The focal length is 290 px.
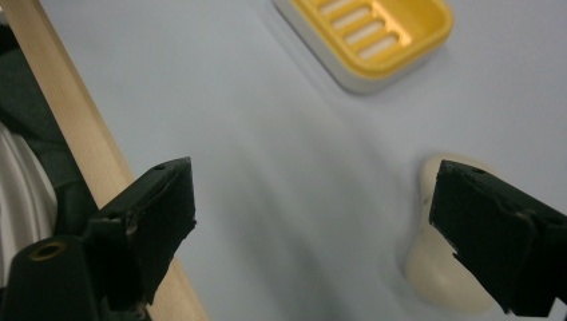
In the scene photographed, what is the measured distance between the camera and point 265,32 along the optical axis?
0.781 ft

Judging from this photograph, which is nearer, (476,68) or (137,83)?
(137,83)

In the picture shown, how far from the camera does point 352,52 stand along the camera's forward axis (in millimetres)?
194

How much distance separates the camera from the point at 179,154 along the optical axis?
20.1 centimetres

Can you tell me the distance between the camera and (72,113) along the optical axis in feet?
0.73

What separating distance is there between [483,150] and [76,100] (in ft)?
1.03

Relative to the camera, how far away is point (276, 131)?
0.21 m

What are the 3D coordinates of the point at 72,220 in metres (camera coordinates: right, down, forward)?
(-0.169, 0.048, 0.231)

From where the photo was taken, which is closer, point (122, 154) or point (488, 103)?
point (122, 154)

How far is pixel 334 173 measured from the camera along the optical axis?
204mm

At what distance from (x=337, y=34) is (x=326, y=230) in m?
0.13

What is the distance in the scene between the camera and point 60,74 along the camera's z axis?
23.0cm

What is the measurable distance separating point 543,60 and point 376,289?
24.4 centimetres

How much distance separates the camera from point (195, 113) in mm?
212

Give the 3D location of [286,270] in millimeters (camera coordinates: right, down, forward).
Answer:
(2, 70, 182)

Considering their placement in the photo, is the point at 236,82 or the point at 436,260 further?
the point at 236,82

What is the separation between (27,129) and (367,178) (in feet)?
0.97

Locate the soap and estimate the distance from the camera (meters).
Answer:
[443,274], 0.159 meters
